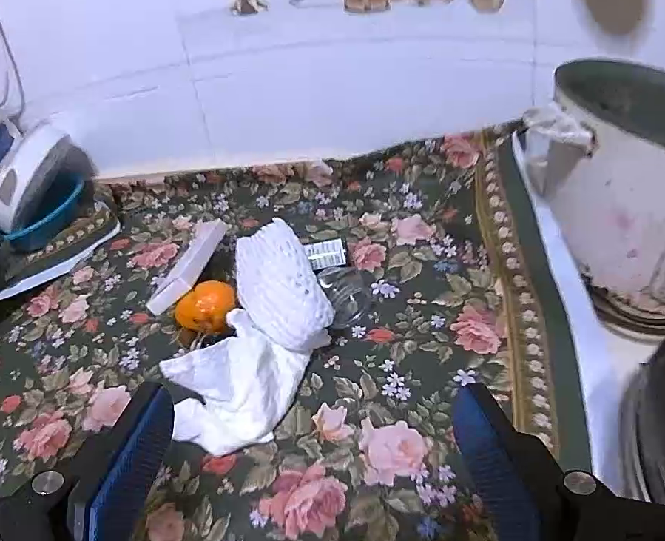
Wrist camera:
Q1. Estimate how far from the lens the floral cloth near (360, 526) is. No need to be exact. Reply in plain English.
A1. Approximately 28 cm.

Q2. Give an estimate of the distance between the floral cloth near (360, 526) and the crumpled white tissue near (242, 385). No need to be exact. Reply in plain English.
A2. The distance is about 14 cm.

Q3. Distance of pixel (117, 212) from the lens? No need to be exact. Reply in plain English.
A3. Looks like 61 cm.

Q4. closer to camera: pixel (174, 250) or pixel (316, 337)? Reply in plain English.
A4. Pixel (316, 337) is nearer.

